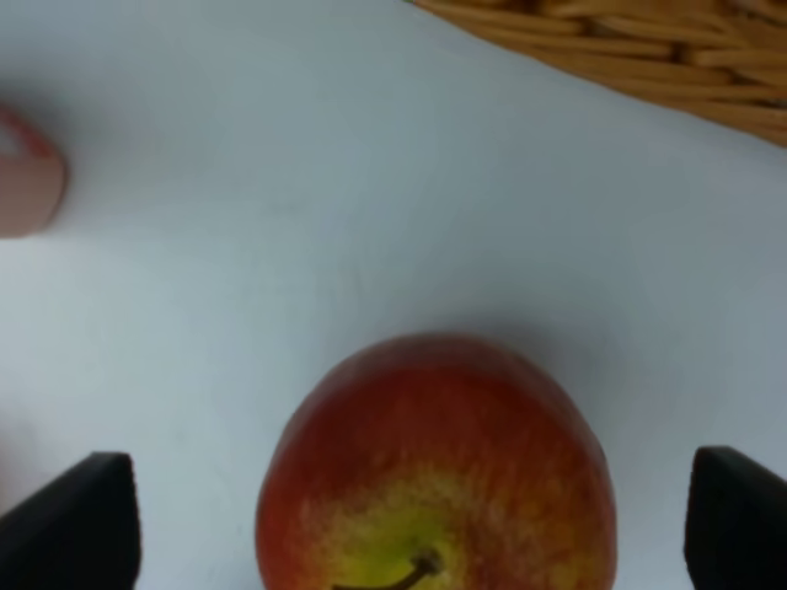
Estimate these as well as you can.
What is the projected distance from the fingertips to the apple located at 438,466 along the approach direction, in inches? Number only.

0.9

